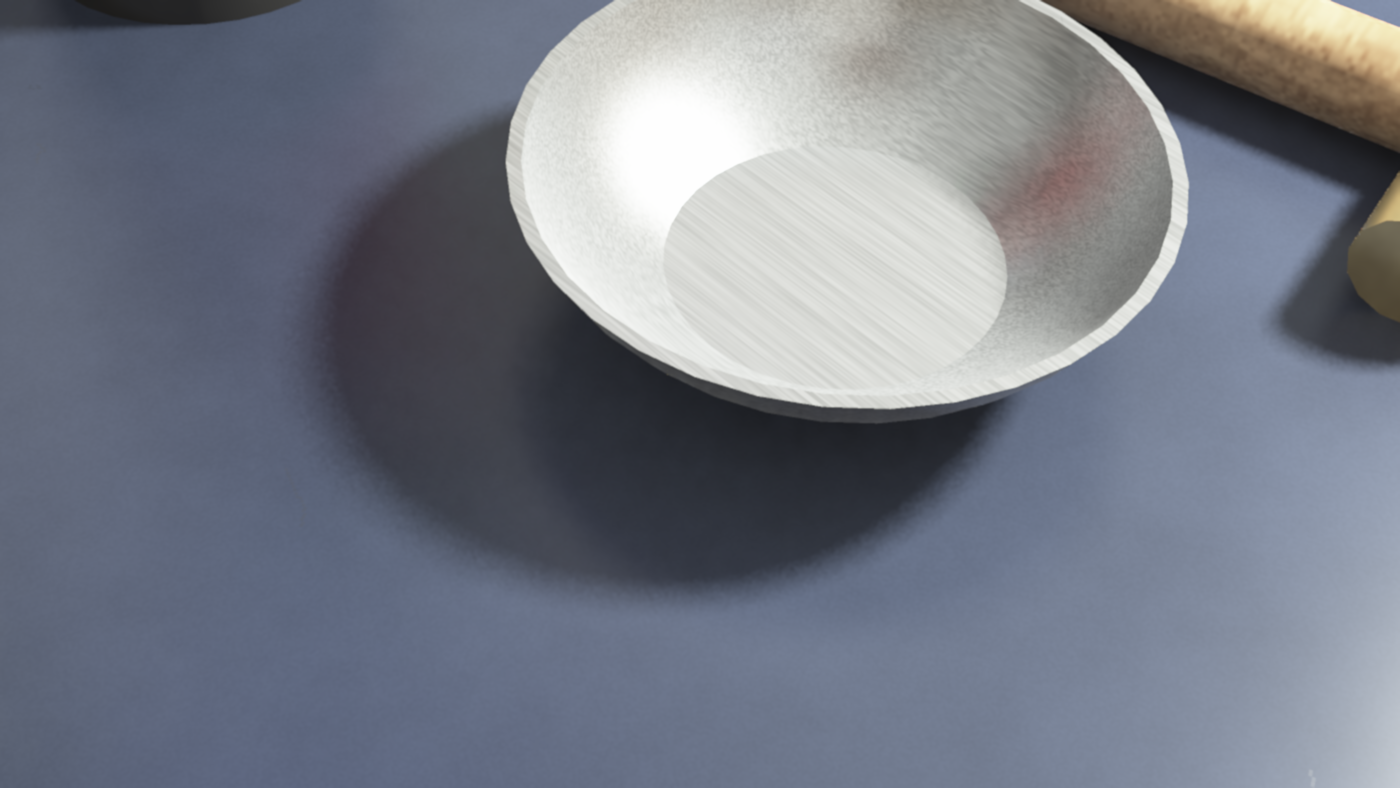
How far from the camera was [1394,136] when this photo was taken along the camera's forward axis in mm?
412

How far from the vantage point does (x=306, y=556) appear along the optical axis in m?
0.343

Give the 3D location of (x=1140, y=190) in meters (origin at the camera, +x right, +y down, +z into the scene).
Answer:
(0.089, -0.041, 0.374)

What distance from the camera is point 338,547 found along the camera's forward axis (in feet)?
1.130

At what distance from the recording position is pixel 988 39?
0.407 meters

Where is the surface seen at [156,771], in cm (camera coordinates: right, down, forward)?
(-9.1, 6.4, 31.3)

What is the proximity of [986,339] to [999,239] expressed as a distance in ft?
0.100

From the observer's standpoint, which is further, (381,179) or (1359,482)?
(381,179)

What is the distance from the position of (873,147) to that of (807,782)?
0.158 meters

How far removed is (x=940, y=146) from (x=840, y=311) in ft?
0.176

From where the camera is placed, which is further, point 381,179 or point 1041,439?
point 381,179

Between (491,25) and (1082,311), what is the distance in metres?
0.167

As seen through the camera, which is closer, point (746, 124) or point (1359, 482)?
point (1359, 482)

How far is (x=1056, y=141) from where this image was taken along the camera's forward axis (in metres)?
0.397

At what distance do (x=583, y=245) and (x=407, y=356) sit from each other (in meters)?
0.042

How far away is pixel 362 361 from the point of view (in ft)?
1.230

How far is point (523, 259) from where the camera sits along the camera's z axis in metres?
0.395

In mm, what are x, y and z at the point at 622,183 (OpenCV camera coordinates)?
(-16, -45, 394)

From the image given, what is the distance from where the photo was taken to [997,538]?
0.349 metres

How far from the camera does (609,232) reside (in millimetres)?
384

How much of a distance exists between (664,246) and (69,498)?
0.425 feet
